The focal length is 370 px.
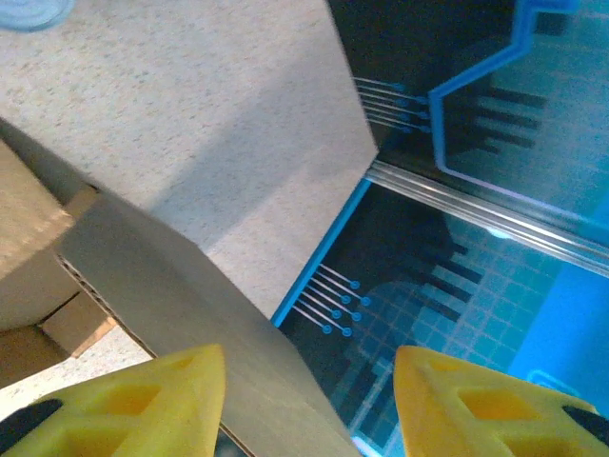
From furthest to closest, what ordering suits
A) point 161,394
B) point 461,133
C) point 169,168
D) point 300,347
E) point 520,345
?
point 300,347 → point 520,345 → point 461,133 → point 169,168 → point 161,394

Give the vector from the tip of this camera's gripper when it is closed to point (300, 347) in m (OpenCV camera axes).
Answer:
(-0.010, 0.217, 0.689)

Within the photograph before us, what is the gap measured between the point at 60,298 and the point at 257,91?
325mm

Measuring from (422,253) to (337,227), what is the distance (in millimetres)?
194

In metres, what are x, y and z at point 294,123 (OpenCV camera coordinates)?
(-0.015, -0.157, 0.558)

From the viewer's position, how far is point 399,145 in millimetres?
736

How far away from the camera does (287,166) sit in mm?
589

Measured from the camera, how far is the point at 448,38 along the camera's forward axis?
0.45 metres

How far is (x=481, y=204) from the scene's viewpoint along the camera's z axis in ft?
2.39

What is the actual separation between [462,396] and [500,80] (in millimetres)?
495

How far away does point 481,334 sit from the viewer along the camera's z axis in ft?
2.20

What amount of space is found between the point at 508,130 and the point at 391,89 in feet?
0.61

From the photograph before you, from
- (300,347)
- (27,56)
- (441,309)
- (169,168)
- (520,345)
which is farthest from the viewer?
(300,347)

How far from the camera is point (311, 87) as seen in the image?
554mm

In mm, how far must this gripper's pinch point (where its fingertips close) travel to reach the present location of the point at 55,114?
332

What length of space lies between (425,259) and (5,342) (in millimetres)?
674

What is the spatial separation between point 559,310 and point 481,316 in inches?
4.96

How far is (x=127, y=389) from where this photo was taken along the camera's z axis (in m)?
0.07

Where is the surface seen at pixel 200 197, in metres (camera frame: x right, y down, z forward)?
(-0.134, -0.039, 0.477)

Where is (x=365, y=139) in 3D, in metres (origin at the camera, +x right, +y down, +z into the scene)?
(0.124, -0.179, 0.749)

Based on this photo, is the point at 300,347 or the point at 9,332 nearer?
the point at 9,332

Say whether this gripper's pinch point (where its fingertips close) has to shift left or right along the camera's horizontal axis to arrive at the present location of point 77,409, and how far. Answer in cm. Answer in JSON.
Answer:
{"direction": "left", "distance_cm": 3.9}

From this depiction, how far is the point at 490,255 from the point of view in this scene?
2.345 ft

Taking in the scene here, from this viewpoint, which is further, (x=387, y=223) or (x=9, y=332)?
(x=387, y=223)

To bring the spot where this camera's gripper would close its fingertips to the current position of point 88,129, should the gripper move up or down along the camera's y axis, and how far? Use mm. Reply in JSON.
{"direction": "up", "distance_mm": 125}

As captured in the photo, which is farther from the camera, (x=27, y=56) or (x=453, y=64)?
(x=453, y=64)

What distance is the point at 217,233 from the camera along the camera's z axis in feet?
1.74
